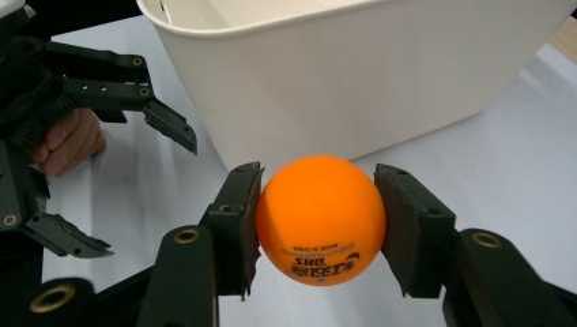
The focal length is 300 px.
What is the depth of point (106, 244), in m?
0.176
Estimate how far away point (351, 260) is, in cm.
8.0
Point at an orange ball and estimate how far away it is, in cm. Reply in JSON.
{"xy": [321, 218], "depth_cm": 7.8}
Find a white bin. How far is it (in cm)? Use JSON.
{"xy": [315, 76], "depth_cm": 14.1}
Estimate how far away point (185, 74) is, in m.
0.129
